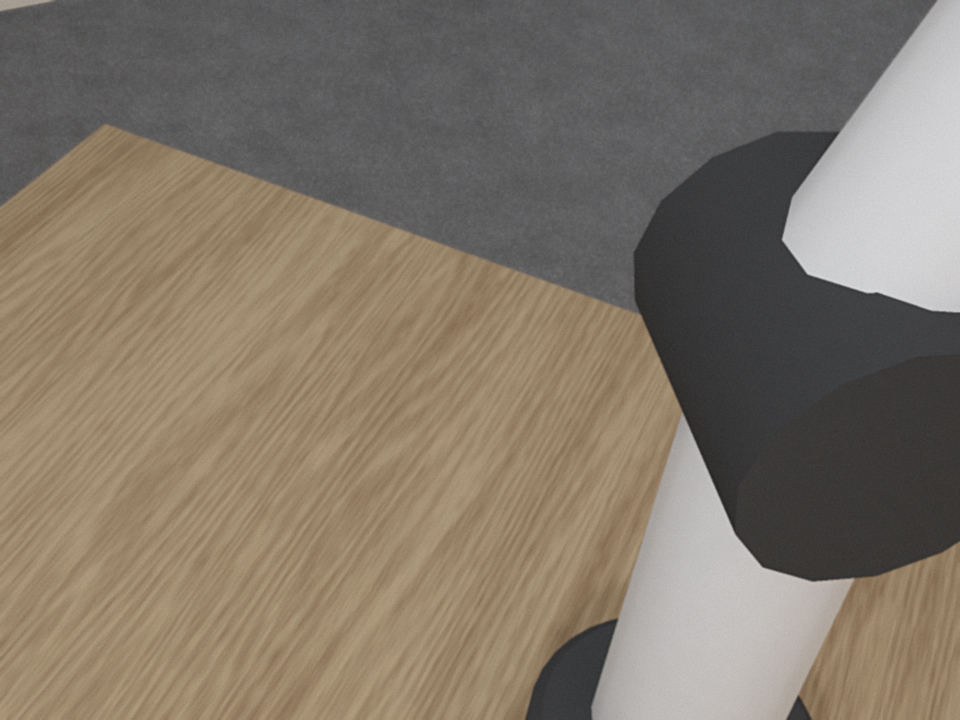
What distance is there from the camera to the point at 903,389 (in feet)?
0.87

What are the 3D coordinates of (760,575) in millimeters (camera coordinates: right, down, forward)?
(67, 52, 325)

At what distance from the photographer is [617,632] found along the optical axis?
0.39m

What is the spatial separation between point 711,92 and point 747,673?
1.77 m

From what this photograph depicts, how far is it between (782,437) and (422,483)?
0.899 ft

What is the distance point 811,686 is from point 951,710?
0.164 ft

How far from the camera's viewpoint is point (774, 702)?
36.3cm

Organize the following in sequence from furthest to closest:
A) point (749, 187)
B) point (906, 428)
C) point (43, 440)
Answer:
1. point (43, 440)
2. point (749, 187)
3. point (906, 428)

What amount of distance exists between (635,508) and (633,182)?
4.414 ft

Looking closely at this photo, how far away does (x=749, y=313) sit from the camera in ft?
0.94

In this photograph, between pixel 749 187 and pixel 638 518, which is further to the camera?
pixel 638 518

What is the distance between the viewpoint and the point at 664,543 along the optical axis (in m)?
0.34

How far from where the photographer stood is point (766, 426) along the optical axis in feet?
0.88

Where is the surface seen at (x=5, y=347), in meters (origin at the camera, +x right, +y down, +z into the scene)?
(-0.194, -0.005, 0.555)

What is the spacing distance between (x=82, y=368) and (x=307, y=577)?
140mm

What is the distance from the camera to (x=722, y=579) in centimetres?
33.1

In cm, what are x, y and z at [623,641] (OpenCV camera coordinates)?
(4.0, 7.9, 38.0)

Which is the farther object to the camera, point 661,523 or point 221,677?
point 221,677

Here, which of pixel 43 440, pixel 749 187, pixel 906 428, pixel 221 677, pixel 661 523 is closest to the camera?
pixel 906 428

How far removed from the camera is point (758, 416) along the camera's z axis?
0.27 metres

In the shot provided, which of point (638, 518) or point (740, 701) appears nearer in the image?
point (740, 701)

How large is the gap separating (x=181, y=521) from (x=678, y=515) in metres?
0.23

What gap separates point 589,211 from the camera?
1773mm
